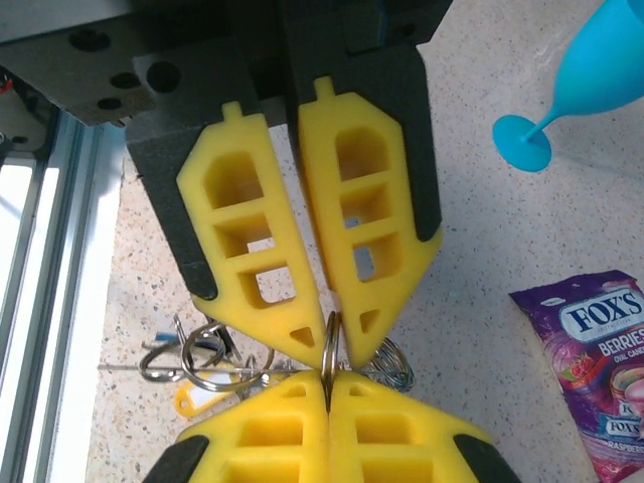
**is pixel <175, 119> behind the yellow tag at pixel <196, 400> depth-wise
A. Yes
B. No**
B. No

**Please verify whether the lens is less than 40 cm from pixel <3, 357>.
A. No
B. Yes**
B. Yes

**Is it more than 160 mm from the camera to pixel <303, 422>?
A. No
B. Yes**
A. No

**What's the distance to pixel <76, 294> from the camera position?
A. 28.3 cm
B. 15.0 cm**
A. 28.3 cm

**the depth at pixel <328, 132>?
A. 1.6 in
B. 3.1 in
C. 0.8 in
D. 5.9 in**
B. 3.1 in

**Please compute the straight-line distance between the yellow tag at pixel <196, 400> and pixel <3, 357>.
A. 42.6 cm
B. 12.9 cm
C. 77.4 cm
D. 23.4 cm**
B. 12.9 cm

